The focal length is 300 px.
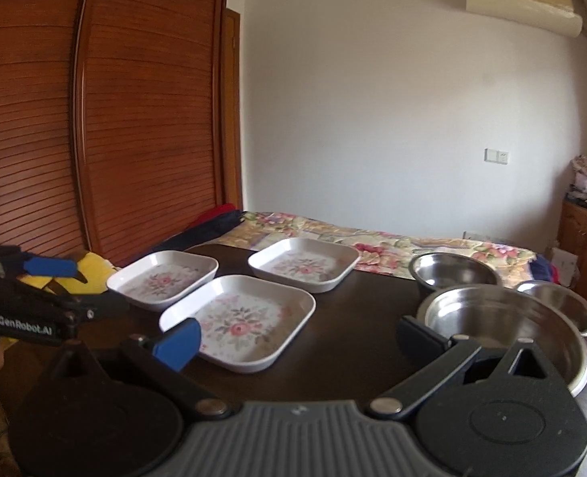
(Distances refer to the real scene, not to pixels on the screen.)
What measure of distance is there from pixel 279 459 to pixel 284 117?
2.35 m

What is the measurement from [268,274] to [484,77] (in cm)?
204.8

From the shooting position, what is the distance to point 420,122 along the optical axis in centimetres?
179.2

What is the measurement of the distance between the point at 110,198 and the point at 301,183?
1.60 meters

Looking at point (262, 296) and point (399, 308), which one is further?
point (262, 296)

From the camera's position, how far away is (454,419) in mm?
46

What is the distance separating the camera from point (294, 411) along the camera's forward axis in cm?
5.4

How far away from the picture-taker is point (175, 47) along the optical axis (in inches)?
38.01

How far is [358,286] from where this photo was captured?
400 millimetres

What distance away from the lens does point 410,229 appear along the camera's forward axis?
2.04 metres

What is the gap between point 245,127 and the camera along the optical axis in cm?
234.4

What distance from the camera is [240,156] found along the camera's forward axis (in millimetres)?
2400

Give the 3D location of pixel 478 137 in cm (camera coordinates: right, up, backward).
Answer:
(123.3, 69.2, -164.8)

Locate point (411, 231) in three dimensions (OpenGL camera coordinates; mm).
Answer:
(849, 56, -2036)

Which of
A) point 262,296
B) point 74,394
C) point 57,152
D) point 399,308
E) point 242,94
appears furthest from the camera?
point 242,94

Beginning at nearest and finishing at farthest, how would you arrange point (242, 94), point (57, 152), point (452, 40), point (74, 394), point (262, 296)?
point (74, 394) < point (262, 296) < point (57, 152) < point (452, 40) < point (242, 94)

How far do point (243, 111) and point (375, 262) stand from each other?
1807 mm

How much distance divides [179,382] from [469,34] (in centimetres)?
233.6

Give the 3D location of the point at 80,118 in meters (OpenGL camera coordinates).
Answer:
(-0.652, 0.375, -0.689)

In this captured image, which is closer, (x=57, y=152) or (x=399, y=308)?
(x=399, y=308)

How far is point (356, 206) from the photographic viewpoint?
2.16 m

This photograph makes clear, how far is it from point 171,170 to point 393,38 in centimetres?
172.9

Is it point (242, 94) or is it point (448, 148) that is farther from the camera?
point (242, 94)
